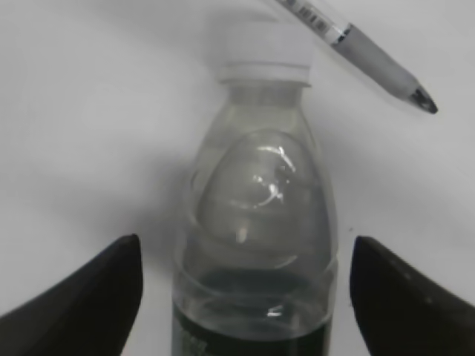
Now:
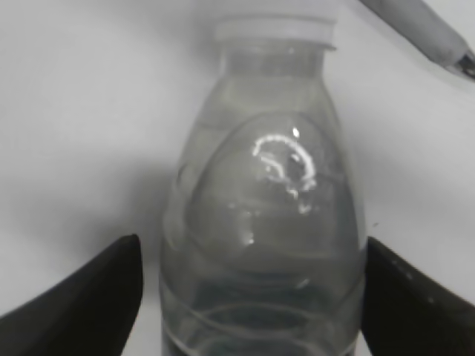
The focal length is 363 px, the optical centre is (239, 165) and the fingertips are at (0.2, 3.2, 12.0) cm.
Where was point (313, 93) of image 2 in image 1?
[294, 119]
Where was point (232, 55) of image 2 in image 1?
[234, 88]
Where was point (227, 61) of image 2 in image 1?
[230, 93]
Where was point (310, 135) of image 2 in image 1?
[293, 150]
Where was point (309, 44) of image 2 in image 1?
[291, 82]
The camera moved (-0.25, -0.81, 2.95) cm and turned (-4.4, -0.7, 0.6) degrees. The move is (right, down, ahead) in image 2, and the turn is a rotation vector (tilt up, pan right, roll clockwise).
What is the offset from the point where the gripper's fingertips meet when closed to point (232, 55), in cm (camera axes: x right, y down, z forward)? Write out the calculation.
Same point in image 1: (234, 88)
Lens distortion: small
Corrected for the turn = (234, 88) rotated by (4.4, 0.7, -0.6) degrees = (237, 58)
Disparity in x = 237 - 232 = 5 px, too small to triangulate
Depth by eye: about 12.7 cm
Right of the camera = (x - centre x) * depth / focal length = (232 - 239) * 12.7 / 363 = -0.2 cm
Down from the camera = (y - centre y) * depth / focal length = (55 - 165) * 12.7 / 363 = -3.8 cm
Offset = (right, down, depth) - fingertips = (-0.2, -3.8, 12.7) - (0.2, 3.2, 12.0) = (-0.4, -7.0, 0.7) cm
Is that point where the fingertips would close? no
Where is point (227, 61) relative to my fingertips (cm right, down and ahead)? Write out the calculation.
Same point in image 1: (230, 93)
Lens distortion: small
Corrected for the turn = (230, 93) rotated by (4.4, 0.7, -0.6) degrees = (233, 64)
Disparity in x = 233 - 227 = 6 px, too small to triangulate
Depth by eye: about 12.8 cm
Right of the camera = (x - centre x) * depth / focal length = (227 - 239) * 12.8 / 363 = -0.4 cm
Down from the camera = (y - centre y) * depth / focal length = (61 - 165) * 12.8 / 363 = -3.7 cm
Offset = (right, down, depth) - fingertips = (-0.4, -3.7, 12.8) - (0.2, 3.2, 12.0) = (-0.6, -6.9, 0.8) cm
Is that point where the fingertips would close? no
